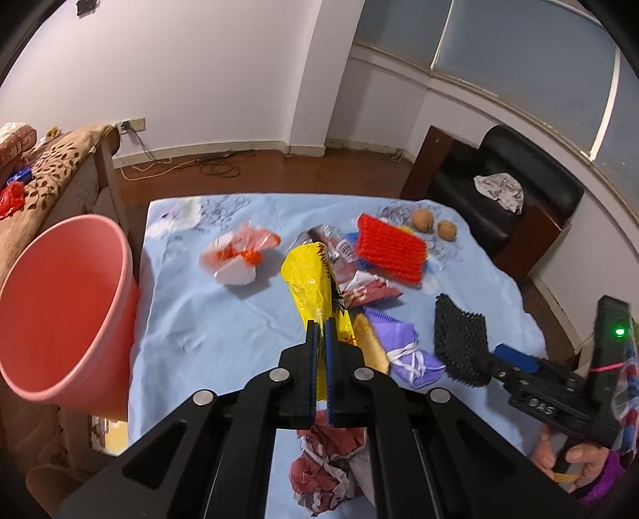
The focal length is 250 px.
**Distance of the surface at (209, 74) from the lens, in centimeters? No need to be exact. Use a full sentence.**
Relative to the camera, the surface at (209, 74) sits at a depth of 105 centimeters.

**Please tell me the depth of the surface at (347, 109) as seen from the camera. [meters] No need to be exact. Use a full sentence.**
Measured from the camera, the surface at (347, 109) is 1.71 meters away.

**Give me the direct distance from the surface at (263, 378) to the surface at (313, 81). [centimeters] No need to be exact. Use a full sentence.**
Going straight from the surface at (263, 378) to the surface at (313, 81) covers 169 centimeters.

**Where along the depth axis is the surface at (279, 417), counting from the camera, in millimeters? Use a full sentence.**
The surface at (279, 417) sits 64 millimeters from the camera.

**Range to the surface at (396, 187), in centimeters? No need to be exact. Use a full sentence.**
From the viewpoint of this photo, the surface at (396, 187) is 174 centimeters away.

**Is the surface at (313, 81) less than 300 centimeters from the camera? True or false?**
true

